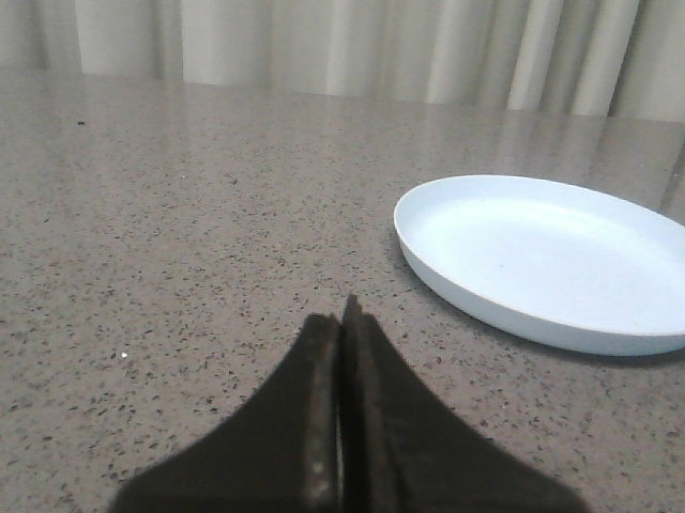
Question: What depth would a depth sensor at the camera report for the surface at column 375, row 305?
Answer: 26.0 centimetres

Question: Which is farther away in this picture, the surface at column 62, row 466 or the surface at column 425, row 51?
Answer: the surface at column 425, row 51

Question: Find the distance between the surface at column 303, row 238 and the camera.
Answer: 31.7 centimetres

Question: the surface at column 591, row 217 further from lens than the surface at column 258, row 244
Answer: yes

